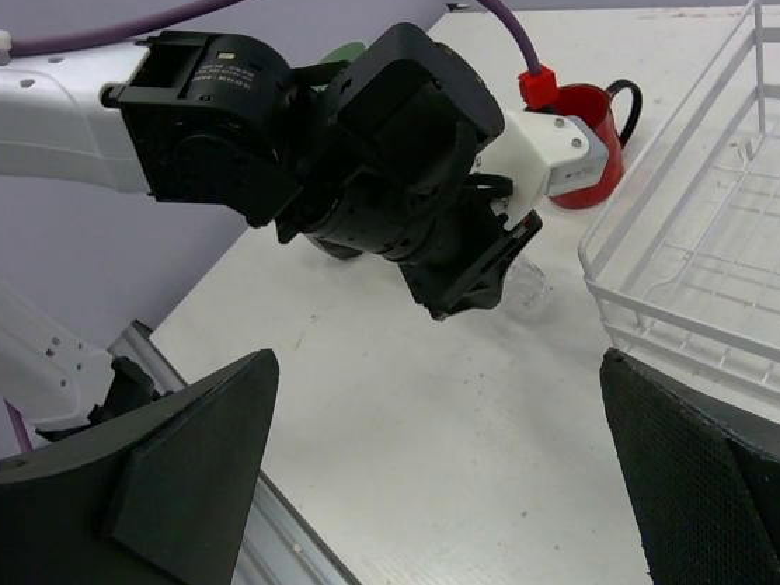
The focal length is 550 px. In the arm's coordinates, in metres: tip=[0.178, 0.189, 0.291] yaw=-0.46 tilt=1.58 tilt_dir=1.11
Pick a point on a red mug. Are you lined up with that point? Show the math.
Red mug: at (587, 103)
Going straight down, the gripper lands at: (638, 570)
Gap right in the image ≈ 0.054 m (measured parallel to the ground, though from here the point appears left of the landing spot)
Gap up in the image ≈ 0.377 m
Image right, in the arm's axes = (cos(yaw), sin(yaw)) = (cos(-0.46), sin(-0.46)) = (0.896, -0.444)
Image up, in the arm's axes = (-sin(yaw), cos(yaw)) = (0.444, 0.896)
Move = gap right * image right + gap up * image up = 0.054 * (0.896, -0.444) + 0.377 * (0.444, 0.896) = (0.216, 0.314) m
New position = tip + move = (0.178, 0.189) + (0.216, 0.314) = (0.394, 0.503) m
Length of the move = sqrt(0.216^2 + 0.314^2) = 0.381 m
Lined up (within 0.02 m)? 0.381 >= 0.02, so no
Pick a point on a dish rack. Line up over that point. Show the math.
Dish rack: at (730, 254)
Going straight down, the gripper lands at: (638, 570)
Gap right in the image ≈ 0.122 m
Gap up in the image ≈ 0.217 m
Image right, in the arm's axes = (cos(yaw), sin(yaw)) = (cos(-0.46), sin(-0.46)) = (0.896, -0.444)
Image up, in the arm's axes = (-sin(yaw), cos(yaw)) = (0.444, 0.896)
Move = gap right * image right + gap up * image up = 0.122 * (0.896, -0.444) + 0.217 * (0.444, 0.896) = (0.206, 0.140) m
New position = tip + move = (0.178, 0.189) + (0.206, 0.140) = (0.384, 0.329) m
Length of the move = sqrt(0.206^2 + 0.140^2) = 0.249 m
Already lined up (within 0.02 m)? 0.249 >= 0.02, so no
